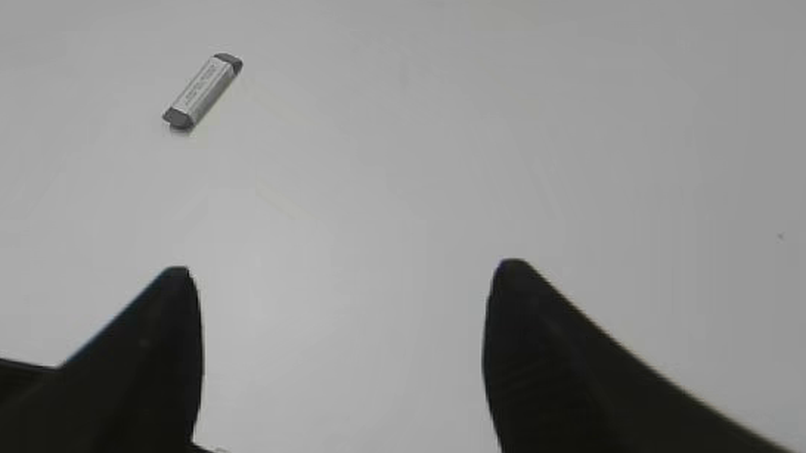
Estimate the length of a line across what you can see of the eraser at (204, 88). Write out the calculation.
Physical size: about 6.2 cm
Edge pixels: (172, 129), (231, 55)
Apparent size = sqrt((231 - 172)^2 + (129 - 55)^2) = 95 px
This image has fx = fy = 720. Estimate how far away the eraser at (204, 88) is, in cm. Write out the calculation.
Distance from the camera = focal length * physical size / apparent size = 720 * 6.2 / 95 = 47.0 cm
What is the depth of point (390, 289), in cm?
38.2
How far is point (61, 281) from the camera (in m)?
0.40
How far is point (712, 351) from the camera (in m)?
0.35
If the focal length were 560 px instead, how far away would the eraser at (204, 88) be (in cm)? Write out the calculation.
Distance from the camera = focal length * physical size / apparent size = 560 * 6.2 / 95 = 36.5 cm
